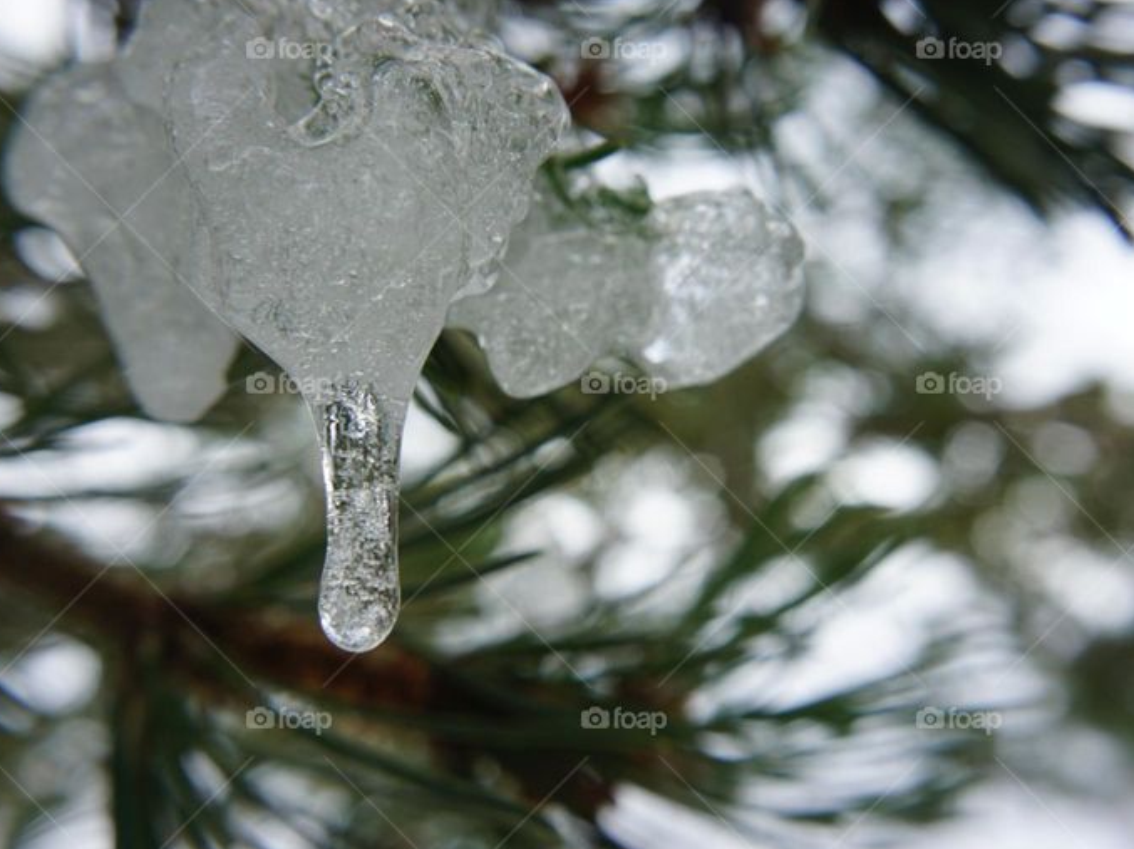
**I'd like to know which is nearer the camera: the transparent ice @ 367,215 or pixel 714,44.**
The transparent ice @ 367,215 sits closer.

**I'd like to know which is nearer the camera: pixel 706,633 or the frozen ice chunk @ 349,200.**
The frozen ice chunk @ 349,200 sits closer.

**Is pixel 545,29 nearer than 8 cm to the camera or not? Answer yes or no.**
no

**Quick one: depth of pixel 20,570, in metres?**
0.208 m from the camera.

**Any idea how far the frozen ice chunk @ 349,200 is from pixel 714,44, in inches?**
About 2.9 in, straight-line.

